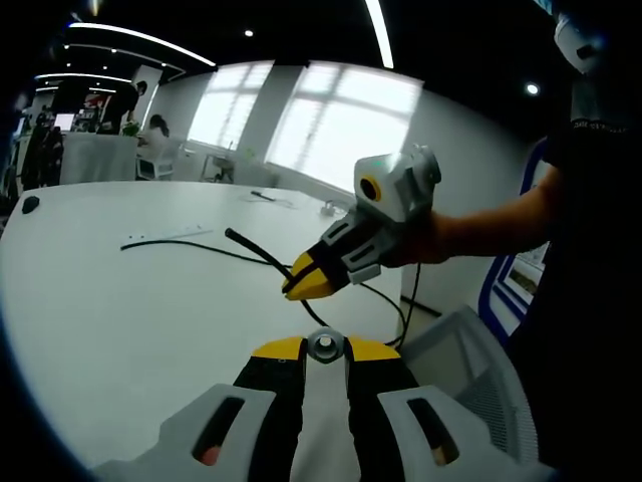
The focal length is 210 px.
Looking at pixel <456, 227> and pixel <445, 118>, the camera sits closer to pixel <456, 227>.
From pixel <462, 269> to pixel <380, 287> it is 1.9m.
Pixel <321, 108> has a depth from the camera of 2.5m.
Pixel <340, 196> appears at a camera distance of 2.5m.
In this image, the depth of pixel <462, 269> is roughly 2.0m.
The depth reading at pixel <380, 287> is 0.7m.
